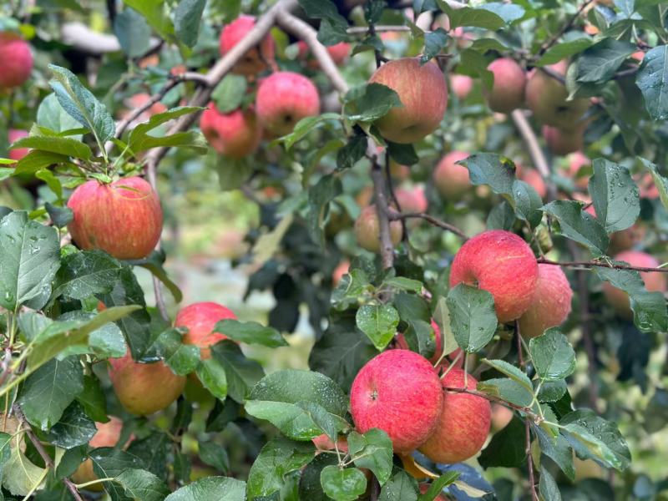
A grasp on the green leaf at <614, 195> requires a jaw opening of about 4 cm.
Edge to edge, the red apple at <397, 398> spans 8 cm.
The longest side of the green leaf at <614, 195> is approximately 7 cm.
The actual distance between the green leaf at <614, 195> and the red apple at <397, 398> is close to 29 cm.
